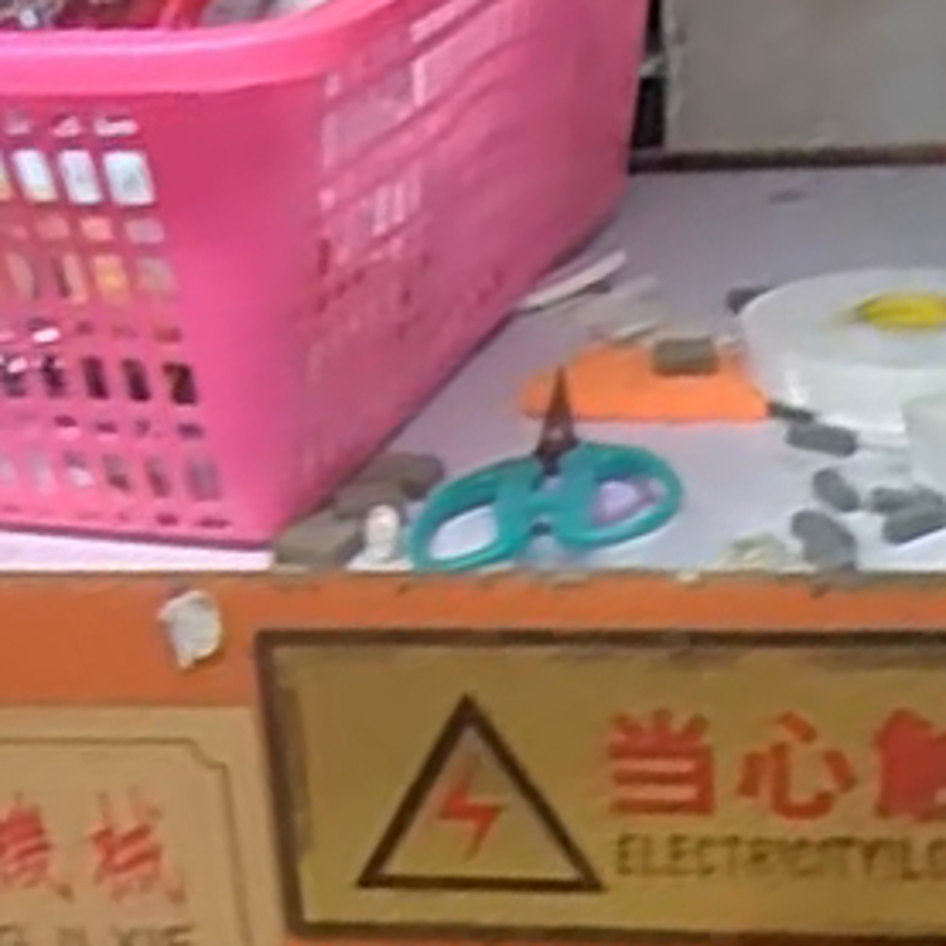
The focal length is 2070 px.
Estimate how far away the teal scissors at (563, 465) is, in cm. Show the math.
Edge pixels: (402, 558), (570, 398)
Actual size across the view: about 7.9 cm
Size in the image = sqrt((570 - 402)^2 + (558 - 398)^2) = 232 px
Distance from the camera = focal length * actual size / size in the image = 2070 * 7.9 / 232 = 70.5 cm
